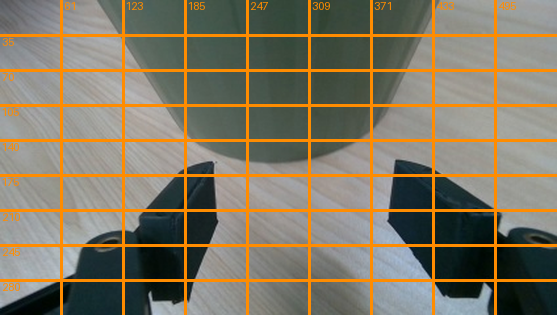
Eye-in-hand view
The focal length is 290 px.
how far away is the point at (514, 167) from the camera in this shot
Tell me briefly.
Looks like 15.5 centimeters.
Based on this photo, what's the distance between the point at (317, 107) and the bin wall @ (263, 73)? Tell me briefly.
Looks like 3.2 centimeters.
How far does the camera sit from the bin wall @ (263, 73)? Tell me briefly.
11.2 centimeters from the camera.
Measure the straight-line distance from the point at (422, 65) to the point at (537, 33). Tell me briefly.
Straight line: 10.6 centimeters.
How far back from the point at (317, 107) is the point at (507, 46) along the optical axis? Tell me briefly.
Something like 8.9 centimeters.
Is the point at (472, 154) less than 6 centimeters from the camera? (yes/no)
no
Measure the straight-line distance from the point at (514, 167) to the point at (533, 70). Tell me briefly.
Somewhere around 9.7 centimeters.
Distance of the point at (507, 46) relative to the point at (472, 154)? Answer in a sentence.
It's about 12.3 centimeters.
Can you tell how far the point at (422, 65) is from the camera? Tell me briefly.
21.3 centimeters from the camera.
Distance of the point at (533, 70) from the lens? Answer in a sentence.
The camera is 20.2 centimeters from the point at (533, 70).
